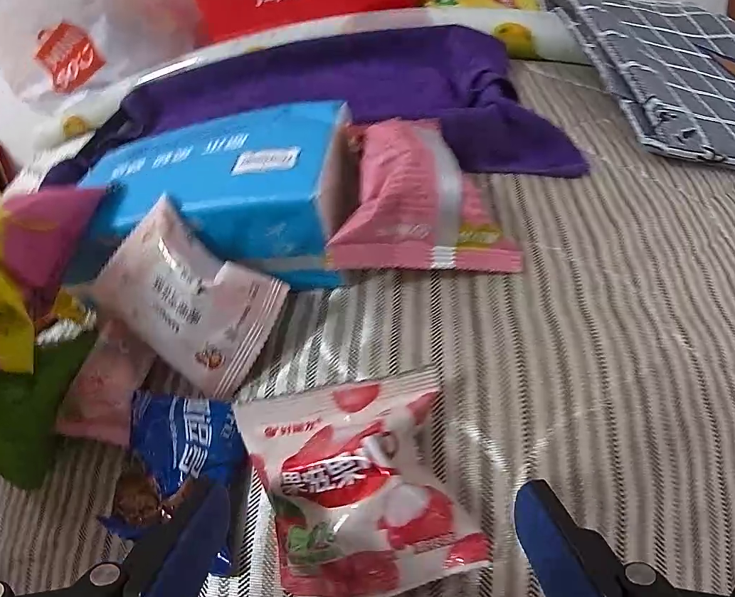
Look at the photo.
distance from camera to the dark blue packet at column 181, row 437 in cm? Answer in JSON. -> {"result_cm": 13.5}
Which one is closer up, the white-pink packet at column 195, row 295 or the red-and-white lychee jelly packet at column 366, row 494? Answer in JSON. -> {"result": "red-and-white lychee jelly packet"}
At what distance from the camera does the blue tissue box at column 238, row 188 appear in cm? Answer in JSON. -> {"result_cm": 15.8}
Need depth of the spot at pixel column 70, row 320 from the camera. (Unit: cm) Answer in JSON. -> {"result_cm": 20.9}
